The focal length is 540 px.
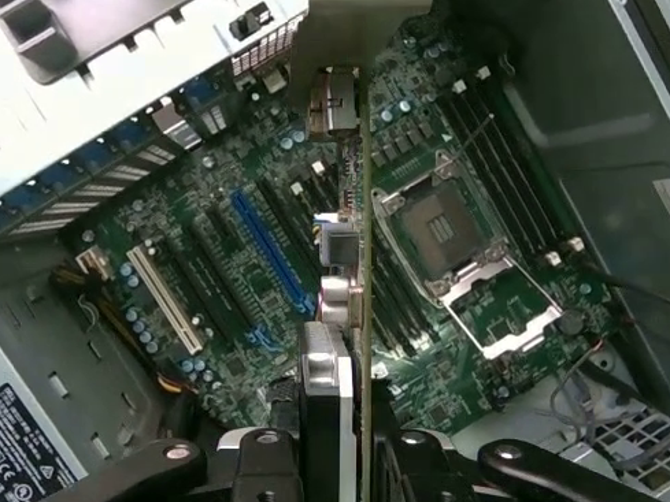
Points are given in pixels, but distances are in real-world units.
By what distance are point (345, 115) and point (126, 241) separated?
0.291 m

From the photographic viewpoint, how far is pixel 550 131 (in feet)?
1.277

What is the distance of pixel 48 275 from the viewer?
0.322 m

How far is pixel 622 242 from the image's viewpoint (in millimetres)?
384

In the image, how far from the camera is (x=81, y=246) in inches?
14.68

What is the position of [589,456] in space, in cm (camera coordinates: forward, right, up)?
(35.0, 15.9, -12.9)

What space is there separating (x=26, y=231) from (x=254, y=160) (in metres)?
0.157

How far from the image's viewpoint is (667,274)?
356mm

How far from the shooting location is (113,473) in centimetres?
9.0

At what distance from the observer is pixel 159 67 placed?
0.747ft

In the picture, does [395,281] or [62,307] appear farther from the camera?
[395,281]

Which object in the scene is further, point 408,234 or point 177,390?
point 408,234

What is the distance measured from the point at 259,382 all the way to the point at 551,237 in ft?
0.801

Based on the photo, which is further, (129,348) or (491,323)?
(491,323)

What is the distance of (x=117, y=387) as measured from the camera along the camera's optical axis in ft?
1.079

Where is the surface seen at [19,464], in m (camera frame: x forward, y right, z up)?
(0.239, -0.145, -0.098)

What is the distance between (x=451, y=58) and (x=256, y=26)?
207 millimetres
